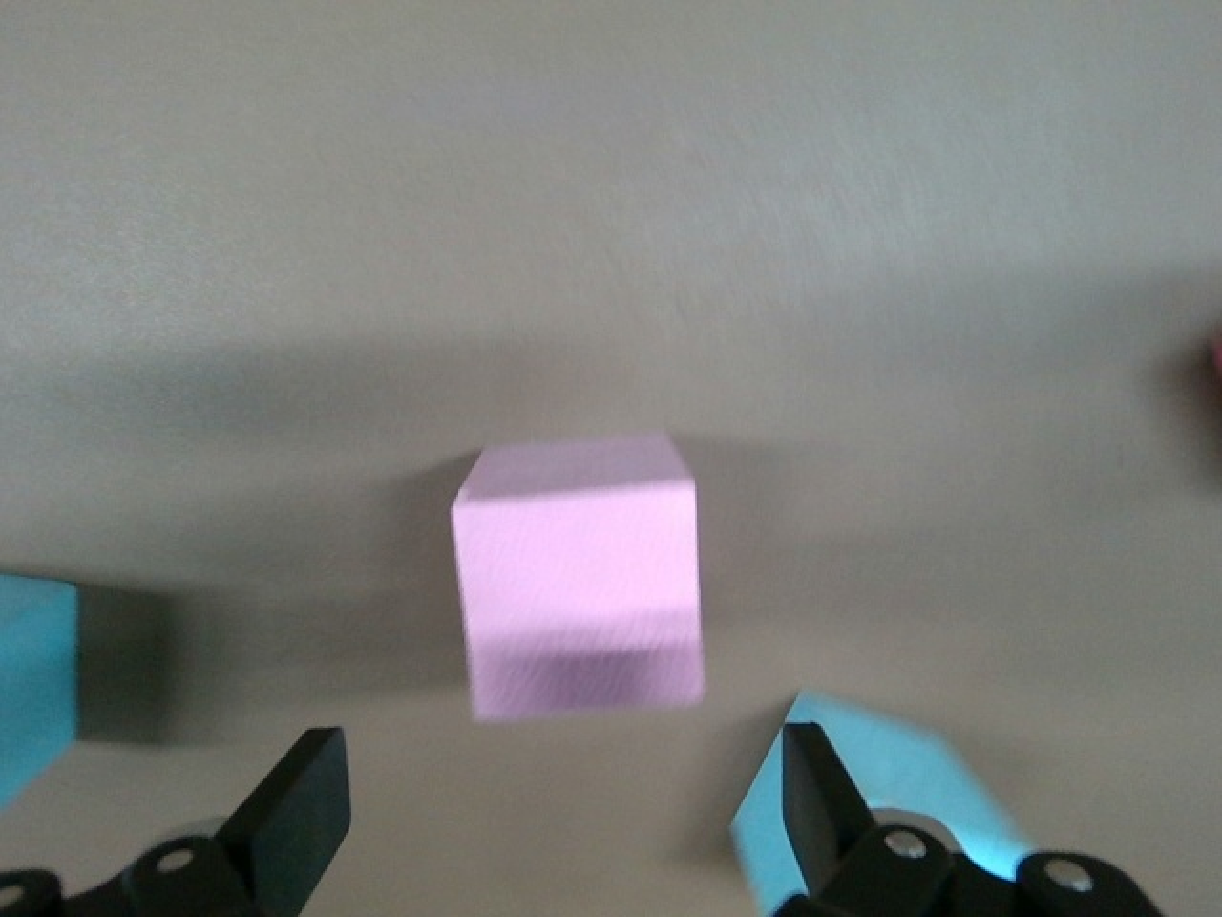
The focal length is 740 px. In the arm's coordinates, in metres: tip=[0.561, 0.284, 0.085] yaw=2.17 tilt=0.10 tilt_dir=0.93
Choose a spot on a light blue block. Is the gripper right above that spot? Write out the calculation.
Light blue block: pixel (35, 606)
Where the gripper would land: (569, 656)
Offset right in the picture ≈ -0.166 m
Offset up in the picture ≈ 0.004 m
Picture right, in the arm's axes = (cos(yaw), sin(yaw)) = (cos(2.17), sin(2.17)) = (-0.564, 0.826)
Picture up, in the arm's axes = (-sin(yaw), cos(yaw)) = (-0.826, -0.564)
Move = offset right * picture right + offset up * picture up = -0.166 * (-0.564, 0.826) + 0.004 * (-0.826, -0.564) = (0.090, -0.139) m
Goal = tip + move = (0.561, 0.284) + (0.090, -0.139) = (0.651, 0.145) m
Length of the move = sqrt(0.090^2 + (-0.139)^2) = 0.166 m
Lined up (within 0.02 m)? 0.166 >= 0.02, so no
